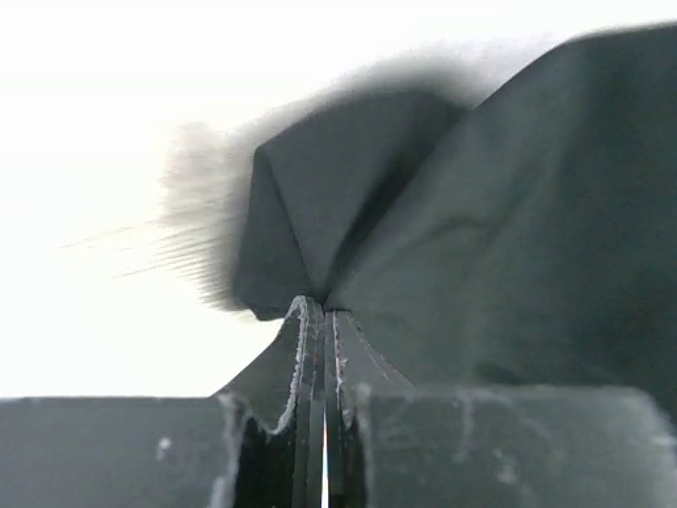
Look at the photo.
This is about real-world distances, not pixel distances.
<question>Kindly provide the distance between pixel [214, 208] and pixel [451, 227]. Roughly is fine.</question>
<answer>11 cm</answer>
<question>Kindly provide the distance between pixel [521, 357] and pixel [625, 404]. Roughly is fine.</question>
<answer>24 cm</answer>
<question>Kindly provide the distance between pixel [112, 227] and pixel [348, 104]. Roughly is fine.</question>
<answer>11 cm</answer>
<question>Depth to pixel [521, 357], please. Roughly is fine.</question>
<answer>26 cm</answer>
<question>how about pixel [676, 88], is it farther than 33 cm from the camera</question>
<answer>No</answer>
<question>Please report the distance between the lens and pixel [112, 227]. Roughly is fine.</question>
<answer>21 cm</answer>
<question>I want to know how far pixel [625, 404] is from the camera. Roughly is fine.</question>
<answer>3 cm</answer>
